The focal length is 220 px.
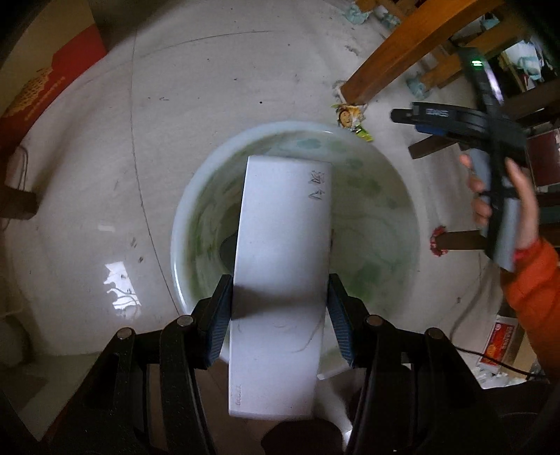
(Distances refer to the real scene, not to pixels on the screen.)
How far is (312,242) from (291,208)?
2.2 centimetres

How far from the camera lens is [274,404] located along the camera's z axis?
97 millimetres

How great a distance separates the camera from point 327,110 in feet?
1.061

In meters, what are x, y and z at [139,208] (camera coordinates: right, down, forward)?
(-0.192, -0.024, 0.246)

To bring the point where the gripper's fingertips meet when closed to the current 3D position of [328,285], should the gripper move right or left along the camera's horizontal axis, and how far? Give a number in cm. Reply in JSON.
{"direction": "right", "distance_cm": 2.6}

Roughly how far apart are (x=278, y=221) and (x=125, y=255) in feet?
0.812

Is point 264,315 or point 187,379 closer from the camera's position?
point 187,379

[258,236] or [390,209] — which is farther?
[390,209]

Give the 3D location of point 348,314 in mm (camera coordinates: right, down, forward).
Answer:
(29, 38, 83)

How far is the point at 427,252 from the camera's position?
14.46 inches

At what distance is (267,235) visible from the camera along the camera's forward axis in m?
0.116

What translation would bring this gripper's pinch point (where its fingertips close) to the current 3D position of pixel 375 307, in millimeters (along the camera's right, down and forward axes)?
(80, 34, 29)

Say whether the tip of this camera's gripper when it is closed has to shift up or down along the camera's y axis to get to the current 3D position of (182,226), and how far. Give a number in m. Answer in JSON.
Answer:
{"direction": "up", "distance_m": 0.035}

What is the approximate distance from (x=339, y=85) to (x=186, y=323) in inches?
16.91

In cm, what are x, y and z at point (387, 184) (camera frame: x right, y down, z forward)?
(8.7, -3.3, 15.7)

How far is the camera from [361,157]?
0.506 feet

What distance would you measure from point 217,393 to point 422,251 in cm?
45.6

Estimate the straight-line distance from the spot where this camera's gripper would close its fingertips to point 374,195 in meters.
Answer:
0.112

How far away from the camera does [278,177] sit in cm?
12.2

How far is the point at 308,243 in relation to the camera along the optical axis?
115 mm

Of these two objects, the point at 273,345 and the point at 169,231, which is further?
the point at 169,231

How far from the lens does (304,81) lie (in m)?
0.317

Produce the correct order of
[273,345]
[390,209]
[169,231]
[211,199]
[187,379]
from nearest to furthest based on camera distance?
[187,379] → [273,345] → [211,199] → [390,209] → [169,231]

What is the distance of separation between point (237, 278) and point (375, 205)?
0.448ft

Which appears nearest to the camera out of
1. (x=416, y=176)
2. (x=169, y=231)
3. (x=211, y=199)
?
(x=211, y=199)

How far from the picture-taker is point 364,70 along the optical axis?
0.887 feet
